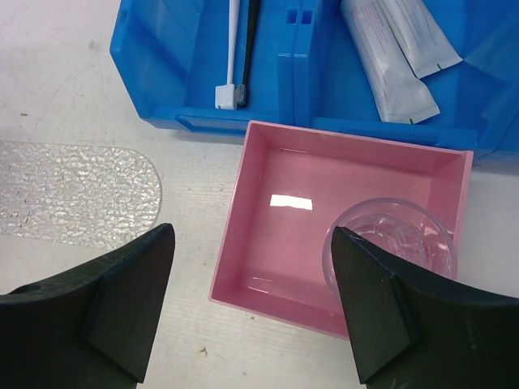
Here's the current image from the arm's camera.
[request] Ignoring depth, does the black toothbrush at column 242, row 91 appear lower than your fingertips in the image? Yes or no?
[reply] no
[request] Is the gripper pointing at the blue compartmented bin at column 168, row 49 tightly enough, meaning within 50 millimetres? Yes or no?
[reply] no
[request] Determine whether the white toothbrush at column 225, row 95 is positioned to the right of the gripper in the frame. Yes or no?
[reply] no
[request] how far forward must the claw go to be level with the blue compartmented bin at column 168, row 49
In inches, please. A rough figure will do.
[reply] 9
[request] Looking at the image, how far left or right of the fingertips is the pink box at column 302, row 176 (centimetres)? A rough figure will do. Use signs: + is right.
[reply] +5
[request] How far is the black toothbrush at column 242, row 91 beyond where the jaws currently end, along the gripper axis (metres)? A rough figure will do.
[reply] 0.21
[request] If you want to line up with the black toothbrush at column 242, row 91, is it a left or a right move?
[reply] left
